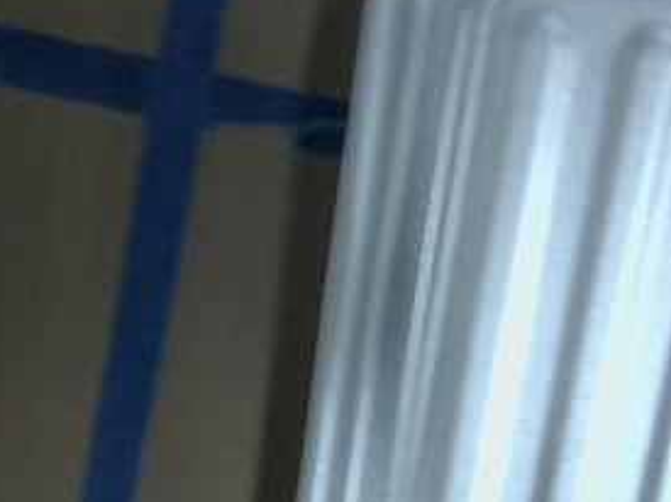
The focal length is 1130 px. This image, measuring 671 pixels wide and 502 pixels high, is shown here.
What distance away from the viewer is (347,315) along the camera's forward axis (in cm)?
20.4

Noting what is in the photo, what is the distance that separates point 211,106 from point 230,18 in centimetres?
1.5

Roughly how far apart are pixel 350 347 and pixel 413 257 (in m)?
0.020

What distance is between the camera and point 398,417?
0.209m

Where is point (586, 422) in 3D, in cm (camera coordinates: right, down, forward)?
(4.7, 3.2, 20.9)

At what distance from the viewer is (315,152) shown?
0.665 feet

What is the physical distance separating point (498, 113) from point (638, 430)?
0.065 metres

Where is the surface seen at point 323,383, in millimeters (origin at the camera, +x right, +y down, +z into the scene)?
(-2, 24, 206)

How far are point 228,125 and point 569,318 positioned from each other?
7.0 cm

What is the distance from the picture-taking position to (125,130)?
0.203m

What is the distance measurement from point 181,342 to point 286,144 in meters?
0.041

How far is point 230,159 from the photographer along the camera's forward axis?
20.3 centimetres

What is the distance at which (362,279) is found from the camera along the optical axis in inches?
8.03

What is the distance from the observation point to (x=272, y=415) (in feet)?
0.691

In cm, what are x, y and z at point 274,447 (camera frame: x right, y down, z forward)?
(-1.1, 3.7, 21.2)

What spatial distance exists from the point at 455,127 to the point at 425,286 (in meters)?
0.029

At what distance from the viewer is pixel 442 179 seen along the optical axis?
0.663 feet

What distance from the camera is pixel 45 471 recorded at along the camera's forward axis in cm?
21.3
